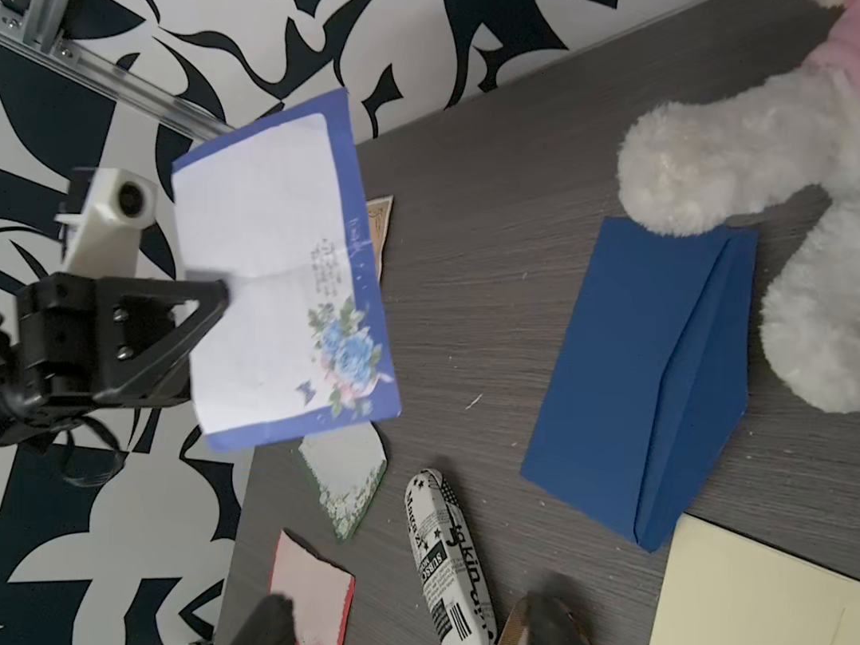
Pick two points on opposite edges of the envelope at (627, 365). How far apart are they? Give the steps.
Real size: about 14.6 cm
Opposite edges: (563, 344), (745, 405)
Apparent size = sqrt((745 - 563)^2 + (405 - 344)^2) = 192 px
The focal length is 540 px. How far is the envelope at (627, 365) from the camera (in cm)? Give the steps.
Distance from the camera = focal length * real size / apparent size = 540 * 14.6 / 192 = 41.1 cm
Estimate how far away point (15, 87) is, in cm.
69.8
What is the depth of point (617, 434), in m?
0.408
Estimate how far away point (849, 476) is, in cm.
30.4
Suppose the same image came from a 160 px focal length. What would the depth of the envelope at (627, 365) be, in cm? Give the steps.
Distance from the camera = focal length * real size / apparent size = 160 * 14.6 / 192 = 12.2 cm
